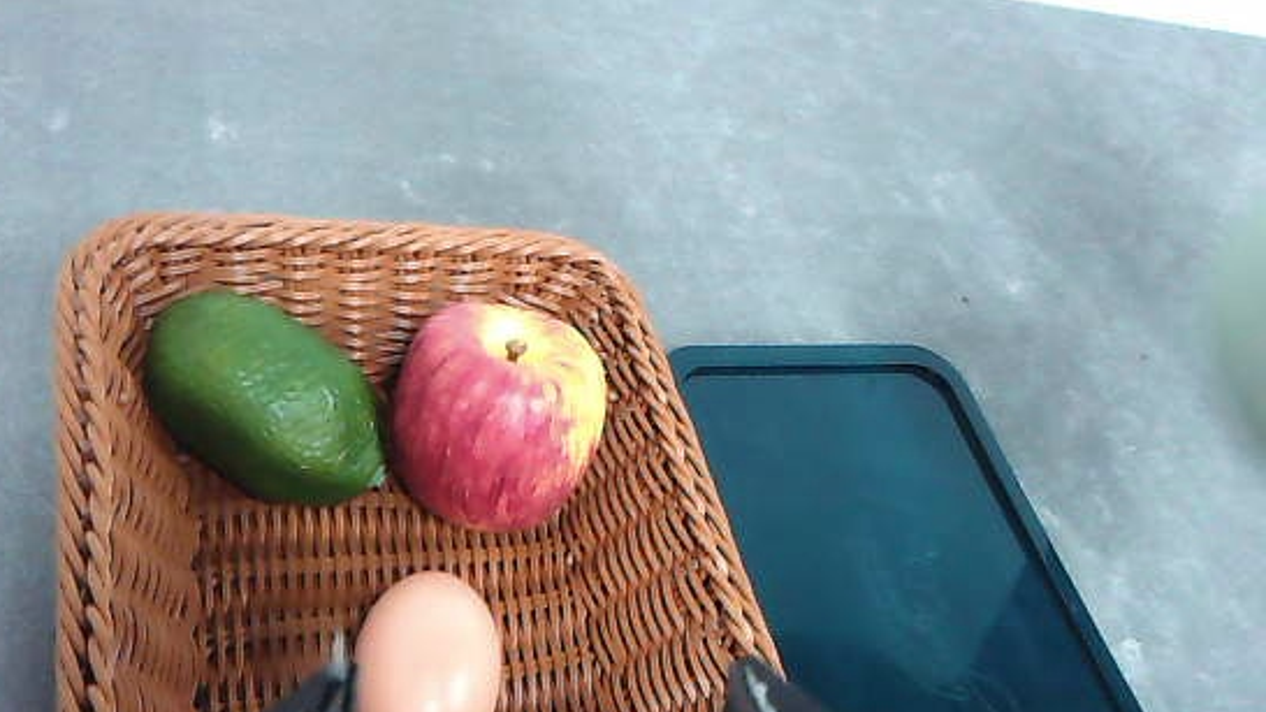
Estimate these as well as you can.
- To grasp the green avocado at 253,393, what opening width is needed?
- 2.2in
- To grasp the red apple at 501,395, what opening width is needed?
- 2.6in
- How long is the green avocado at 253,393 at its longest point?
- 3.3in
